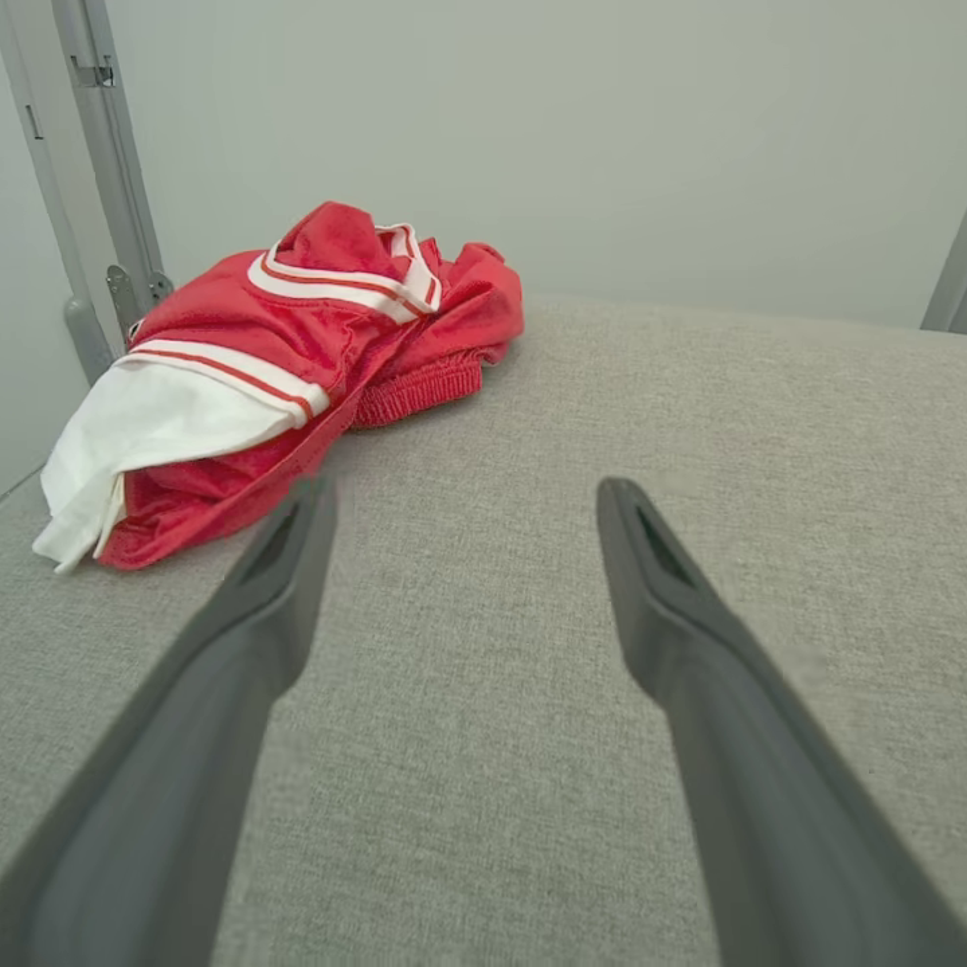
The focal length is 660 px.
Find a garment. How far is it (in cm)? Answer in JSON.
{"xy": [340, 331], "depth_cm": 29.0}
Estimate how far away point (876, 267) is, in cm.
70.0
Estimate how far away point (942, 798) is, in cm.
18.2
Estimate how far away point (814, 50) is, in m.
0.612
